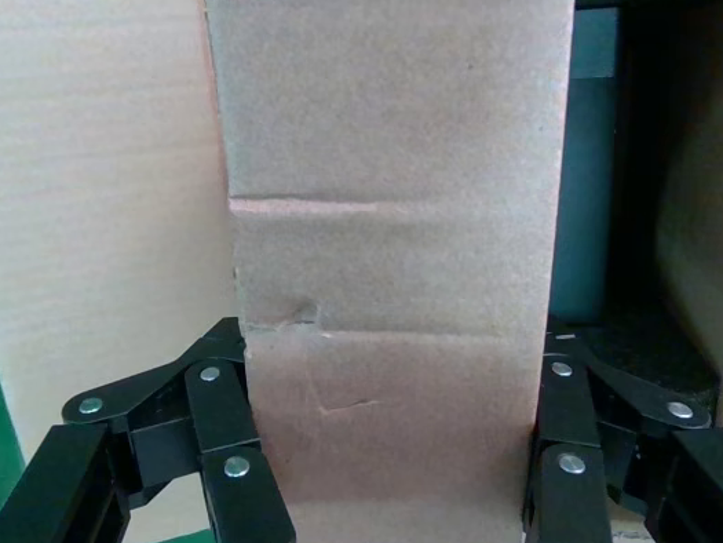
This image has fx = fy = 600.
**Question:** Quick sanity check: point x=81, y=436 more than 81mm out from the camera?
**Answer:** yes

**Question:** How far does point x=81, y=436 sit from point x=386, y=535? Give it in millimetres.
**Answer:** Best guess: 64mm.

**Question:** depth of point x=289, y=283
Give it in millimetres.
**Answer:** Roughly 108mm from the viewpoint.

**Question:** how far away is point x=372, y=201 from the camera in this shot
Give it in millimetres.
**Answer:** The depth is 102mm.

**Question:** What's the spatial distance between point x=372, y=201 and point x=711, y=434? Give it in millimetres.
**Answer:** That's roughly 74mm.

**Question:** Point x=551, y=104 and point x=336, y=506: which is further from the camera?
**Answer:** That would be point x=336, y=506.

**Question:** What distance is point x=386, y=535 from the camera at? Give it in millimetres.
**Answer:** 125mm or so.

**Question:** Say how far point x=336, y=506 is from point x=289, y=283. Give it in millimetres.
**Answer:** Just about 50mm.

